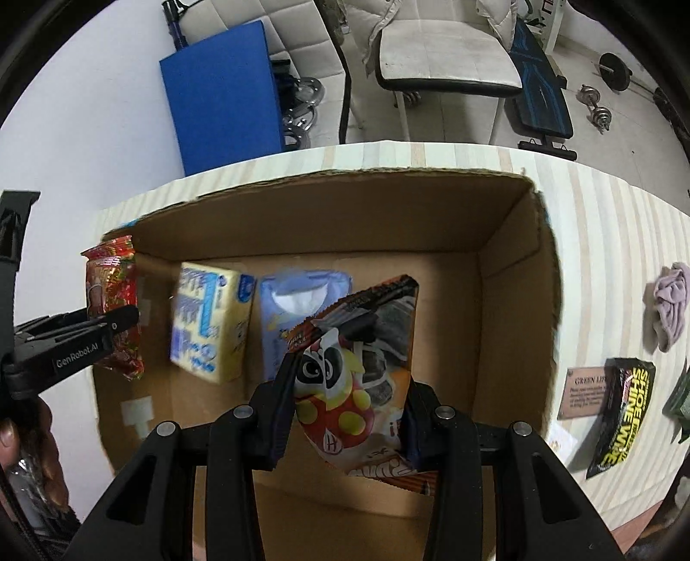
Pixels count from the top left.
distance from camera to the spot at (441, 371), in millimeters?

Maybe 182 mm.

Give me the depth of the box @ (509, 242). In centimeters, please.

12 cm.

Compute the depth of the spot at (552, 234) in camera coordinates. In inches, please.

Somewhere near 3 in.

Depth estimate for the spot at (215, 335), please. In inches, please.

It's roughly 7 in from the lens.

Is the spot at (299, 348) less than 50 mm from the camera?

No.

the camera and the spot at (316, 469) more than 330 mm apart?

No.

